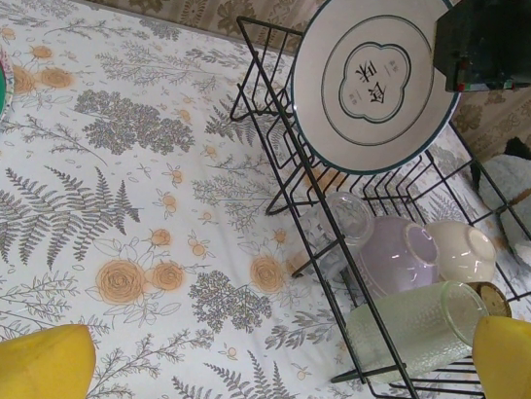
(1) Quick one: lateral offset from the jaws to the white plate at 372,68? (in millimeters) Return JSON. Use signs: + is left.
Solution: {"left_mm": -102}
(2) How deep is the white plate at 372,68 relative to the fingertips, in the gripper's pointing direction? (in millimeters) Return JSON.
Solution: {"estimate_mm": 351}
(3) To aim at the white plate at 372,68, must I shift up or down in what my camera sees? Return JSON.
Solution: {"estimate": "up"}
